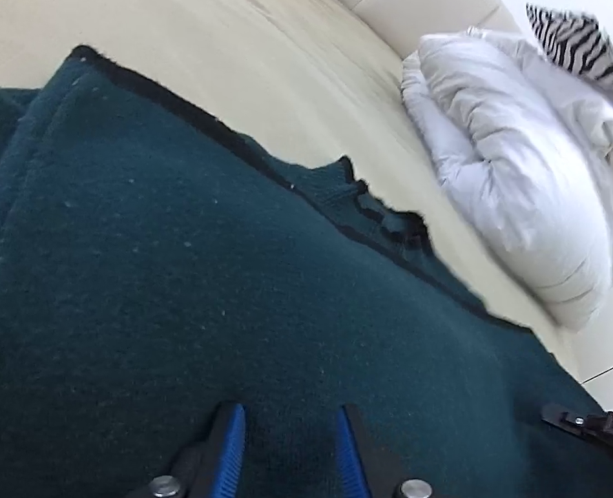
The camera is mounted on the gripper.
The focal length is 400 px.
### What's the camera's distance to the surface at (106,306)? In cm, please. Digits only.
9.3

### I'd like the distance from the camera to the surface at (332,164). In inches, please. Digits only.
10.6

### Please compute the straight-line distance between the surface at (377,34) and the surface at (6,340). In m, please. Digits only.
1.752

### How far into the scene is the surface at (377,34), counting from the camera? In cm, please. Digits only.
149.4

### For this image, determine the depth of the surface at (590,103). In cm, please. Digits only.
51.3

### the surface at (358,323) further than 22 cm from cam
No

